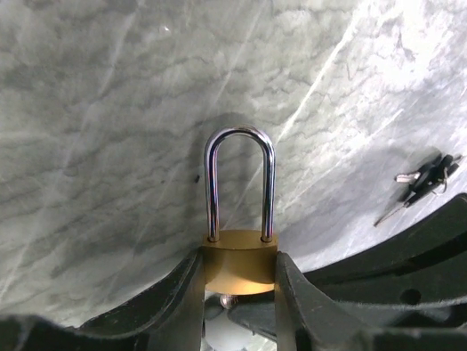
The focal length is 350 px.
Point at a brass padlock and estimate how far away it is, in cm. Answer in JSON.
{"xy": [238, 276], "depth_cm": 11.0}
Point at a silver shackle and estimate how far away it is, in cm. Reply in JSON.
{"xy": [211, 151], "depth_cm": 11.8}
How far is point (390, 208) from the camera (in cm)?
29.2
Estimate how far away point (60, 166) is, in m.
0.091
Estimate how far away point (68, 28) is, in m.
0.075
